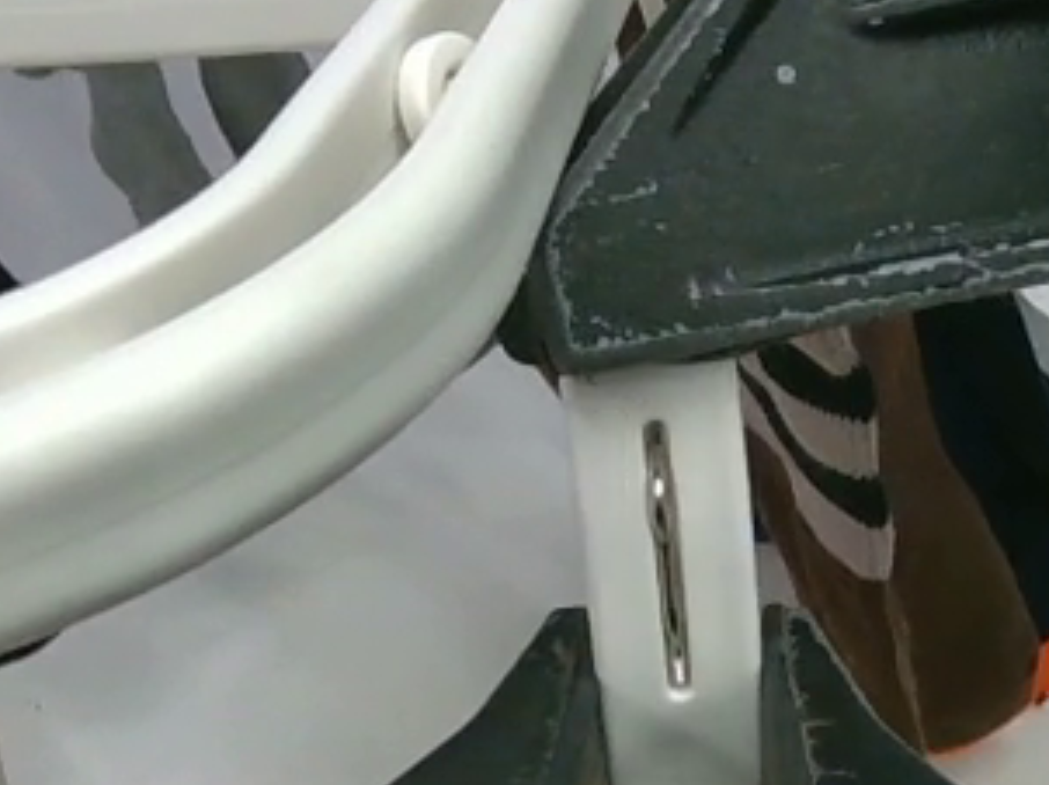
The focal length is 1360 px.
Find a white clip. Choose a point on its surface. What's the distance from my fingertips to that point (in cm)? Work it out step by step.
Where the fingertips would meet: at (682, 646), depth ≈ 14.9 cm
White clip: at (661, 460), depth ≈ 12.0 cm
Forward = object depth − fingertip depth = 12.0 − 14.9 = -2.9 cm
Right of the fingertips ≈ -0.2 cm
Down from the fingertips ≈ -2.0 cm
Distance = √(forward² + right² + down²) = √((-2.9)² + (-0.2)² + (-2.0)²) = 3.5 cm
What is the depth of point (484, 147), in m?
0.099
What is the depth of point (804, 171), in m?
0.115
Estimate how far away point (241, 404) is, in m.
0.081
